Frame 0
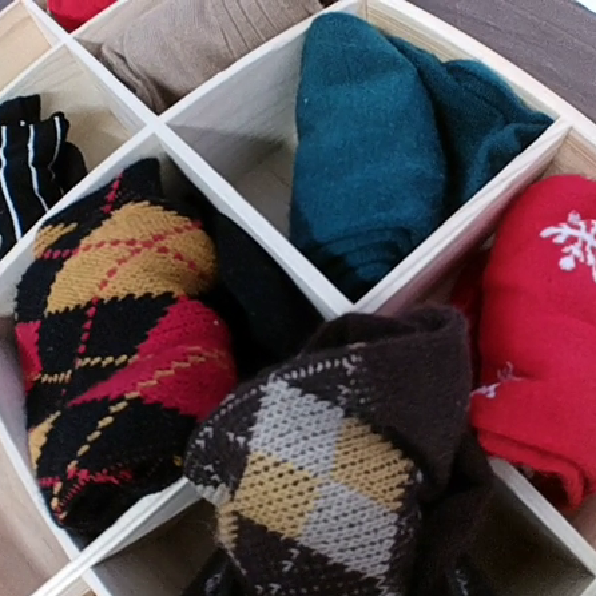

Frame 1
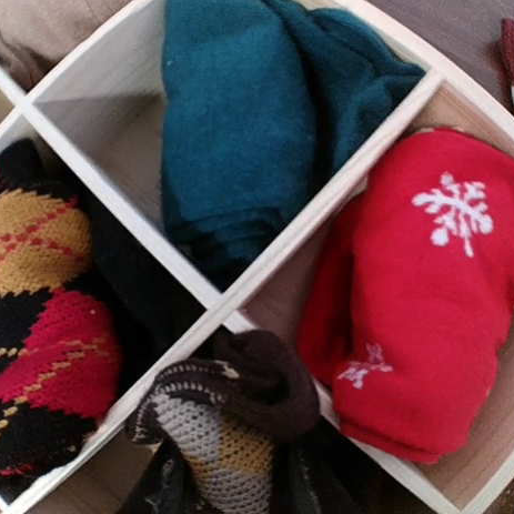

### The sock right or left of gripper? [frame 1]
Left.

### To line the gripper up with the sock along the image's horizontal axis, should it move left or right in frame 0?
Right.

